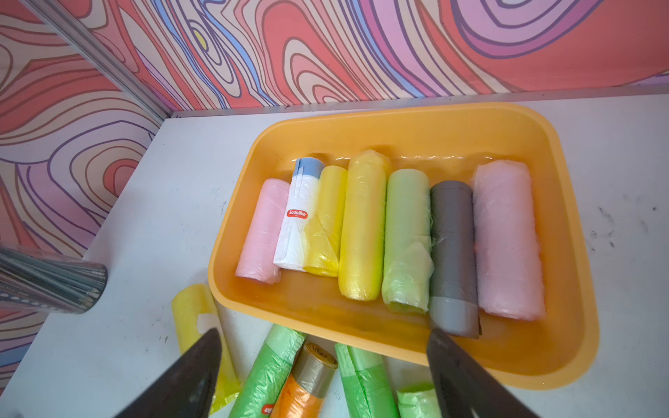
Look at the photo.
In the left-right direction, the grey roll located at (452, 253) is displaced from the claw by 128 millimeters right.
In the left-right direction, the storage box located at (398, 123) is displaced from the claw by 93 millimeters right.
